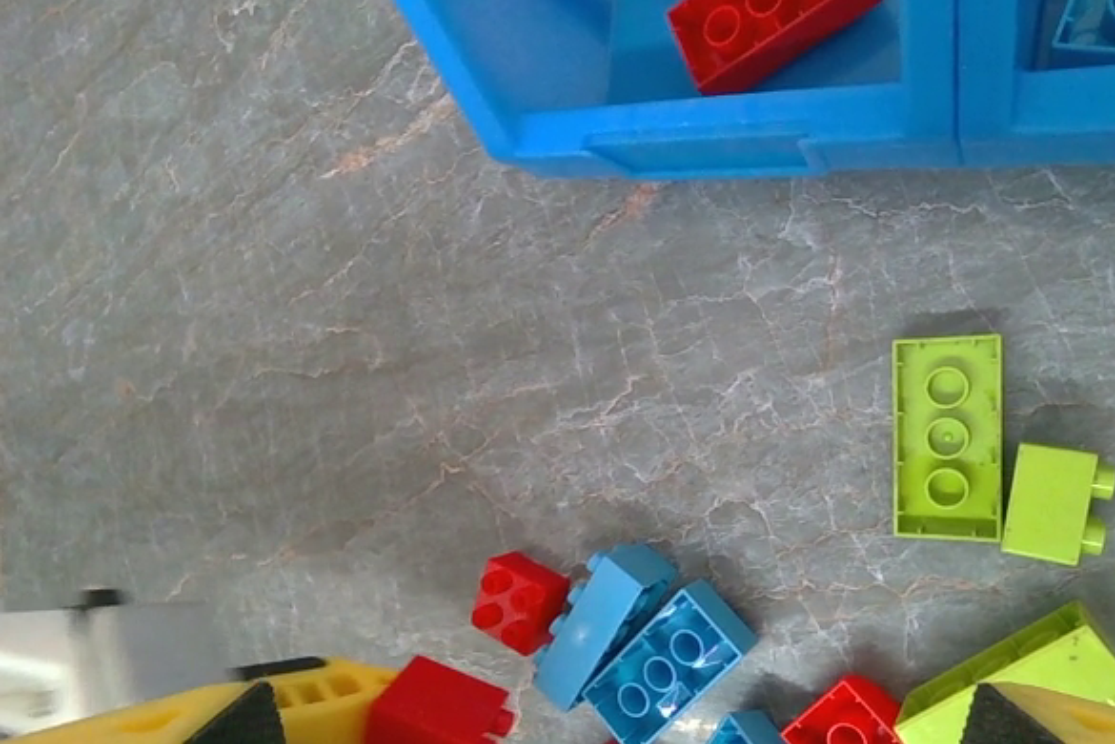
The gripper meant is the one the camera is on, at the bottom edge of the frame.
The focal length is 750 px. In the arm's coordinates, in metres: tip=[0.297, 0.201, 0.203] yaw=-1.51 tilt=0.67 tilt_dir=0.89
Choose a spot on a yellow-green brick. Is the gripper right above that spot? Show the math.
Yellow-green brick: pixel (946, 376)
Where the gripper would land: (894, 529)
Error right in the image ≈ 0.017 m
Error up in the image ≈ 0.051 m
Image right, in the arm's axes = (cos(yaw), sin(yaw)) = (cos(-1.51), sin(-1.51)) = (0.061, -0.998)
Image up, in the arm's axes = (-sin(yaw), cos(yaw)) = (0.998, 0.061)
Move = error right × image right + error up × image up = 0.017 × (0.061, -0.998) + 0.051 × (0.998, 0.061) = (0.052, -0.014) m
Target = tip + move = (0.297, 0.201) + (0.052, -0.014) = (0.349, 0.187) m
Length of the move = √(0.052² + (-0.014)²) = 0.054 m
Lined up (within 0.02 m)? 0.054 ≥ 0.02, so no
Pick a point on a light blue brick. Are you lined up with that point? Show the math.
Light blue brick: pixel (633, 577)
Where the gripper would land: (894, 529)
Error right in the image ≈ -0.085 m
Error up in the image ≈ -0.019 m
Image right, in the arm's axes = (cos(yaw), sin(yaw)) = (cos(-1.51), sin(-1.51)) = (0.061, -0.998)
Image up, in the arm's axes = (-sin(yaw), cos(yaw)) = (0.998, 0.061)
Move = error right × image right + error up × image up = -0.085 × (0.061, -0.998) + (-0.019) × (0.998, 0.061) = (-0.024, 0.084) m
Target = tip + move = (0.297, 0.201) + (-0.024, 0.084) = (0.273, 0.285) m
Length of the move = √((-0.024)² + 0.084²) = 0.087 m
Lined up (within 0.02 m)? 0.087 ≥ 0.02, so no
